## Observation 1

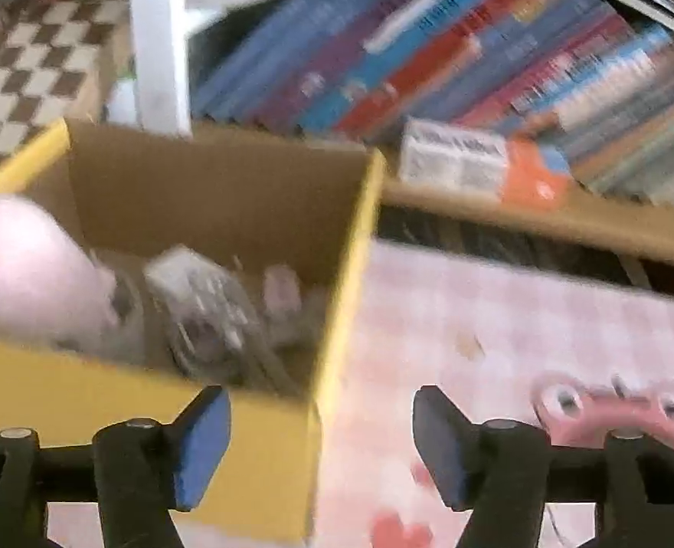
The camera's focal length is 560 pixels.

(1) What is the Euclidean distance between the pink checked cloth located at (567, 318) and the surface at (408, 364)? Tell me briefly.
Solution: Around 14.6 cm.
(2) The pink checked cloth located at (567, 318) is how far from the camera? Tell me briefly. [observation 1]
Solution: Looks like 43.2 cm.
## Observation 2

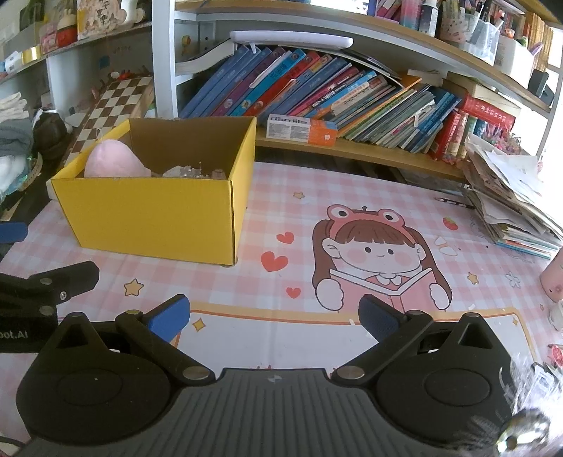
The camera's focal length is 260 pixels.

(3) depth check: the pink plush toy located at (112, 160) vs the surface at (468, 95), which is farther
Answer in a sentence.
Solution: That's the surface at (468, 95).
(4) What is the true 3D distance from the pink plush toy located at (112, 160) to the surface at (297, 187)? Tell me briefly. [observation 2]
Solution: ~31.0 cm
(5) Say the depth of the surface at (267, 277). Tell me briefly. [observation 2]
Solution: Maybe 31.2 cm.
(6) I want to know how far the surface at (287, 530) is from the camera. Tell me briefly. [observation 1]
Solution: Depth: 26.4 cm.
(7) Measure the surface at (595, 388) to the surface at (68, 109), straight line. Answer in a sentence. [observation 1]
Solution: I'd say 47.0 cm.
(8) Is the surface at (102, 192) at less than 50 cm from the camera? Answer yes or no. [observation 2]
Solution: yes
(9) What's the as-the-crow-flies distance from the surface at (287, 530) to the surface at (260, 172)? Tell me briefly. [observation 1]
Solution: Just about 23.1 cm.
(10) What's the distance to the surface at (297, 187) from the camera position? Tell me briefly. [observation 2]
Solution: About 46.7 cm.
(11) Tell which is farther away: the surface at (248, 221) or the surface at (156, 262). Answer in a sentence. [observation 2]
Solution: The surface at (248, 221) lies farther out.
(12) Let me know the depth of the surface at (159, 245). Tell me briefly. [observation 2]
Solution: Around 30.0 cm.
